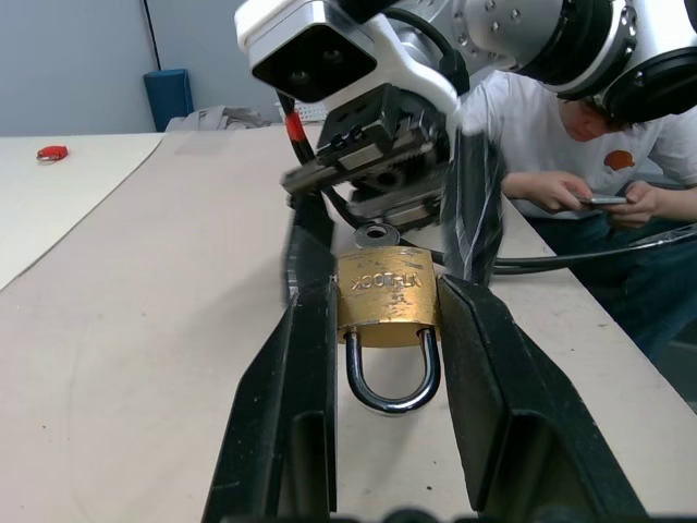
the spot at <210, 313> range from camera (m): 0.26
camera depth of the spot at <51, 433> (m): 0.19
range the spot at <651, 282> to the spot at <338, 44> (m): 1.02
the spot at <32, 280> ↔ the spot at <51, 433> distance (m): 0.16
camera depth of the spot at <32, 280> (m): 0.31
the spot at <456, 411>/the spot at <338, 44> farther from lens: spot at <338, 44>
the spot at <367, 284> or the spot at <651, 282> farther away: spot at <651, 282>
